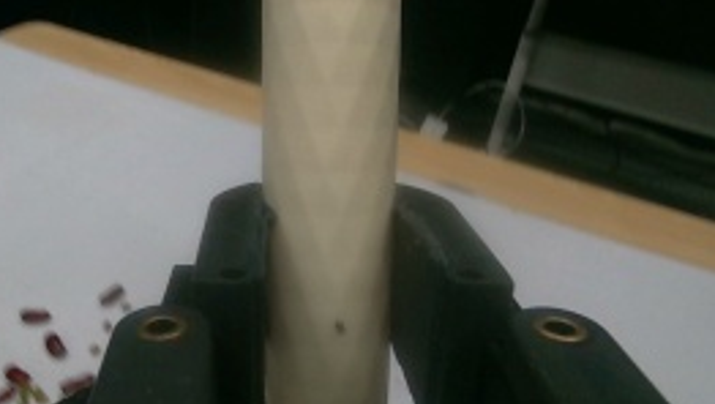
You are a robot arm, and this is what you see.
**Question:** Distance, the point at (683, 312) to the point at (642, 211)?
A. 0.187 metres B. 0.059 metres C. 0.127 metres D. 0.087 metres
**Answer:** C. 0.127 metres

**Question:** does the point at (135, 173) sit further than 0.28 metres away from the lens
A. Yes B. No
**Answer:** A. Yes

**Question:** How much further from the camera does the point at (25, 140) appear to be than the point at (683, 312)?
A. 0.123 metres B. 0.248 metres C. 0.061 metres
**Answer:** C. 0.061 metres

**Question:** What is the depth value of the point at (342, 315)?
A. 0.058 metres B. 0.221 metres C. 0.141 metres D. 0.090 metres
**Answer:** D. 0.090 metres

**Question:** Is the point at (642, 211) farther from the camera than the point at (508, 255), or is it the other way around?
A. the point at (642, 211) B. the point at (508, 255)
**Answer:** A. the point at (642, 211)

**Question:** Taking 1 metre as the threshold, is the point at (36, 159) beyond it from the camera?
A. No B. Yes
**Answer:** A. No

**Question:** Kindly provide the distance between the point at (135, 173) and the point at (342, 315).
A. 0.245 metres B. 0.366 metres
**Answer:** B. 0.366 metres

